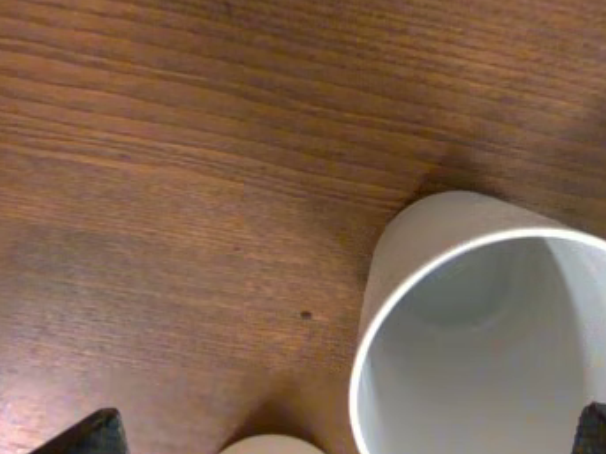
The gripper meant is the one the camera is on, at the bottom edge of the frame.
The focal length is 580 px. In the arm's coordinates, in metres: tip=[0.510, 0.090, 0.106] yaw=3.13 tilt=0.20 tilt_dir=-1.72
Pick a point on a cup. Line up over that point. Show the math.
Cup: pixel (523, 324)
Going straight down, the gripper lands at: (348, 246)
Offset right in the image ≈ 0.061 m
Offset up in the image ≈ -0.025 m
Image right, in the arm's axes = (cos(yaw), sin(yaw)) = (cos(3.13), sin(3.13)) = (-1.000, 0.012)
Image up, in the arm's axes = (-sin(yaw), cos(yaw)) = (-0.012, -1.000)
Move = offset right * image right + offset up * image up = 0.061 * (-1.000, 0.012) + (-0.025) * (-0.012, -1.000) = (-0.061, 0.026) m
Goal = tip + move = (0.510, 0.090) + (-0.061, 0.026) = (0.449, 0.116) m
Distance to move = sqrt((-0.061)^2 + 0.026^2) = 0.066 m
Already lined up (within 0.02 m)? 0.066 >= 0.02, so no
